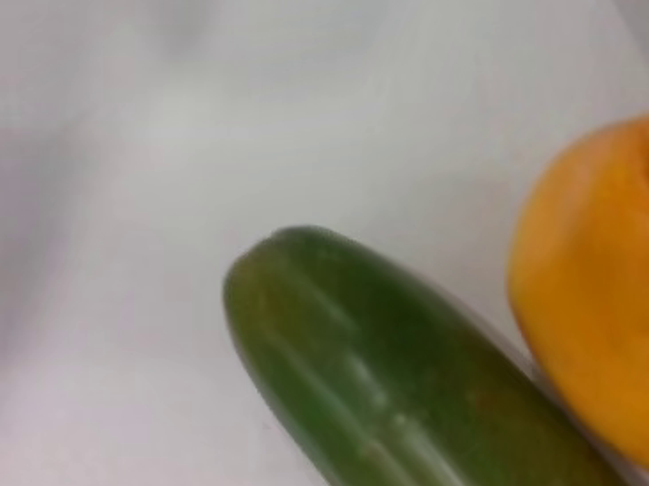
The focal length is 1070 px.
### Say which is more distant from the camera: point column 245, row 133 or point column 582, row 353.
point column 245, row 133

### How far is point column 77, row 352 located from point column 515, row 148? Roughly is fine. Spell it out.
thirteen centimetres

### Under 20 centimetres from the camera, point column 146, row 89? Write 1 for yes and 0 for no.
0

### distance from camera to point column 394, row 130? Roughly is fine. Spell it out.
twenty-nine centimetres

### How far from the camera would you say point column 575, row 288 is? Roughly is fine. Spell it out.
twenty-two centimetres

